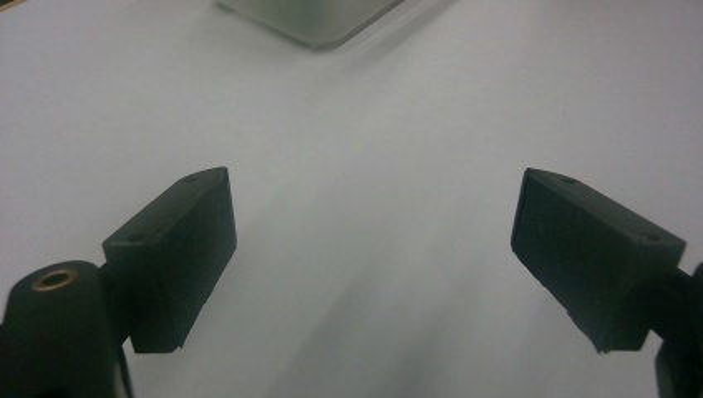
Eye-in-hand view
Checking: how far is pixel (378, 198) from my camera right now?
16.3 centimetres.
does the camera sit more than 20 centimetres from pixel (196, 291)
No.
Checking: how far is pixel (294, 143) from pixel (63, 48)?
20.0 centimetres.
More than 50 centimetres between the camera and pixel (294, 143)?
No.
